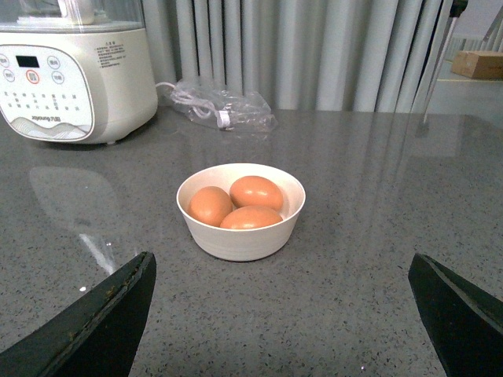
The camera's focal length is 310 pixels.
1. Determine if the end effector, advanced 6 centimeters along its pointing direction, would still be short of the white bowl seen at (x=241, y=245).
Yep.
2. State the lateral offset of the egg seen at (x=252, y=190) with respect to the gripper tips. Reply in plain English.
Best guess: 0.8 centimeters to the left.
3. Along the approach vector, what's the offset from the TCP to the egg seen at (x=252, y=190)? Reply in plain English.
19.4 centimeters along the approach axis.
4. What direction, left or right, puts the gripper in line with the white bowl? Reply in plain English.
Left.
